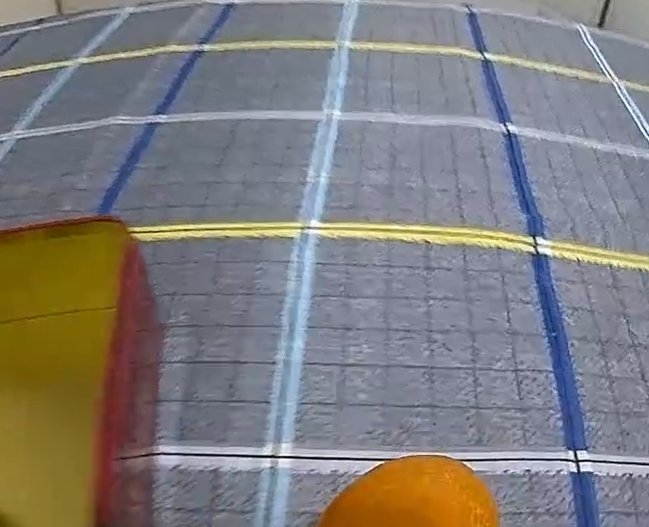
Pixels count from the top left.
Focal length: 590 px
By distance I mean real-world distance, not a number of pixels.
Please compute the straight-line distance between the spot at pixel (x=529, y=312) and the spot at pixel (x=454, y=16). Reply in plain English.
The straight-line distance between the spot at pixel (x=529, y=312) and the spot at pixel (x=454, y=16) is 34.3 cm.
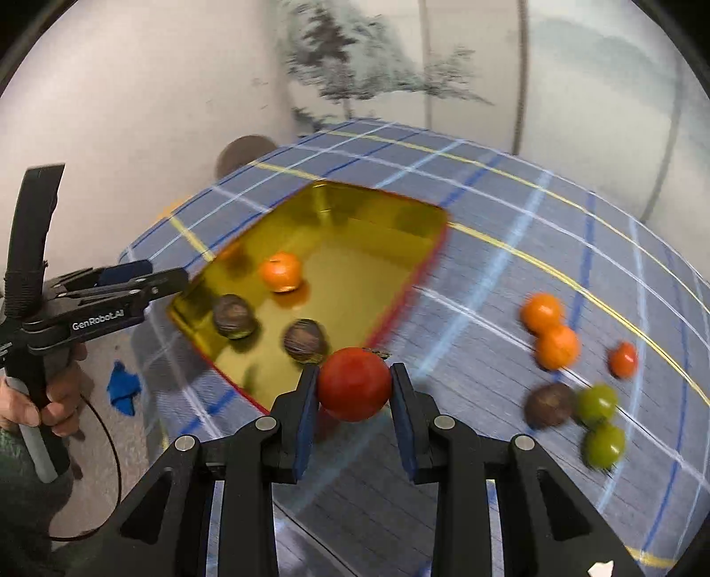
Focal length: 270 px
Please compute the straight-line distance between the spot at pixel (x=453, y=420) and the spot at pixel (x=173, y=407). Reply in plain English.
The straight-line distance between the spot at pixel (x=453, y=420) and the spot at pixel (x=173, y=407) is 23.5 cm.
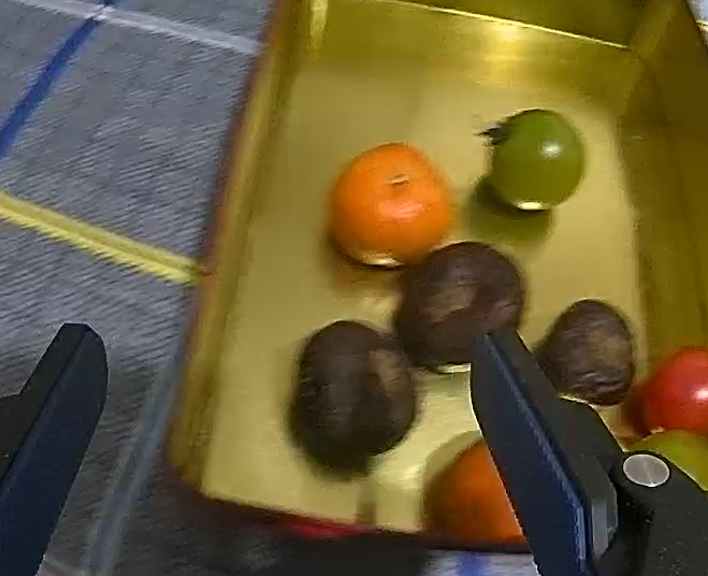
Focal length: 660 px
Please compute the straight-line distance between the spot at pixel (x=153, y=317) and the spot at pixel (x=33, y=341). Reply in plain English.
The straight-line distance between the spot at pixel (x=153, y=317) and the spot at pixel (x=33, y=341) is 4.1 cm.
